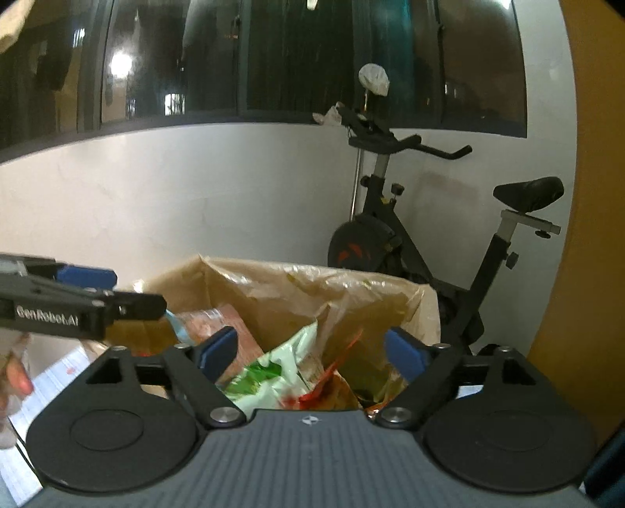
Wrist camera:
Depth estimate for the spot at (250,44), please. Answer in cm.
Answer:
I'd say 114.5 centimetres.
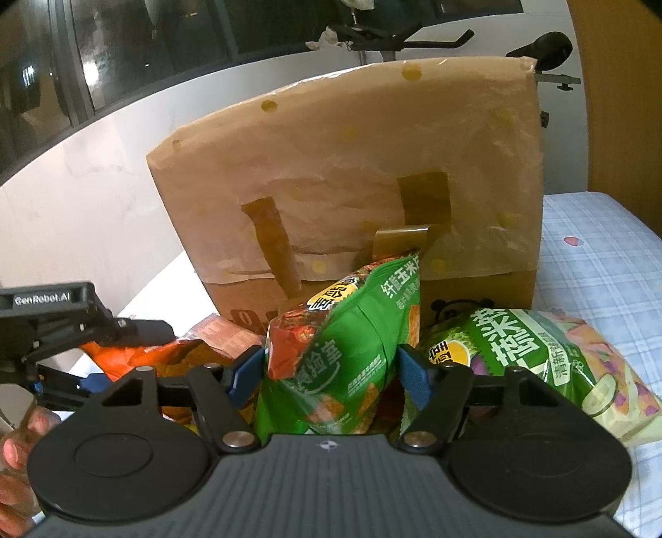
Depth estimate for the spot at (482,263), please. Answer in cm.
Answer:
I'd say 18.5 centimetres.
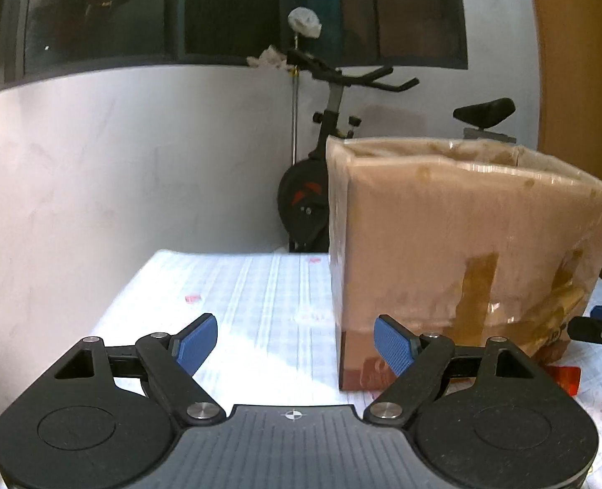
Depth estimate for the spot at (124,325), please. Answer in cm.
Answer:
I'd say 38.1 centimetres.
